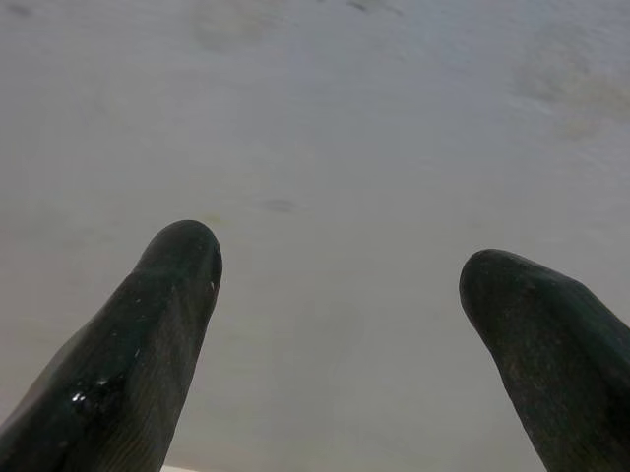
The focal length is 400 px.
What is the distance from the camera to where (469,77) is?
30.2 centimetres

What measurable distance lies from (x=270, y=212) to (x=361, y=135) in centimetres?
11.5

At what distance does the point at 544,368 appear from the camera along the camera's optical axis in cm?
7.1

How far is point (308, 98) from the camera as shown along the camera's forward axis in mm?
319

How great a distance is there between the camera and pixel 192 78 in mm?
318

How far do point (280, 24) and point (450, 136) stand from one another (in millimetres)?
159

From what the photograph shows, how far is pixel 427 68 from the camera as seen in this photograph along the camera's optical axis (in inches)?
11.81

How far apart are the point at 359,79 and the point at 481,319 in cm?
25.6

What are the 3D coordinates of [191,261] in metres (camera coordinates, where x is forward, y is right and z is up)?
(0.083, -0.027, -0.005)

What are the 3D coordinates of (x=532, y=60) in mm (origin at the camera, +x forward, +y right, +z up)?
(293, 157, 132)

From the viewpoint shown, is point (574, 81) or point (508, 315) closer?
point (508, 315)

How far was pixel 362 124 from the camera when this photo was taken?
1.073ft

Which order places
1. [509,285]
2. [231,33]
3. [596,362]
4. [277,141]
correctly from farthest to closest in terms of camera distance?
[277,141]
[231,33]
[509,285]
[596,362]

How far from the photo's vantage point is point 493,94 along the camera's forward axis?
308 millimetres

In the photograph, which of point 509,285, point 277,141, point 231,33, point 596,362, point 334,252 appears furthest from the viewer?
point 334,252

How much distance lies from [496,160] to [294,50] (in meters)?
0.188

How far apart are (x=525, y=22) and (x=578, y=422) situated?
302 millimetres

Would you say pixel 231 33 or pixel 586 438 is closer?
pixel 586 438

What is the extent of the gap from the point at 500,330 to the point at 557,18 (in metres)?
0.289

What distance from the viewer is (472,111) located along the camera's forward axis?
0.316 metres

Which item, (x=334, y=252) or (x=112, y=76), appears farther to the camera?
(x=334, y=252)

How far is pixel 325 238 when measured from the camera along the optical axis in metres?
0.393

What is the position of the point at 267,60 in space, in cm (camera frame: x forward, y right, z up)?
(30.5, -4.0, 13.7)
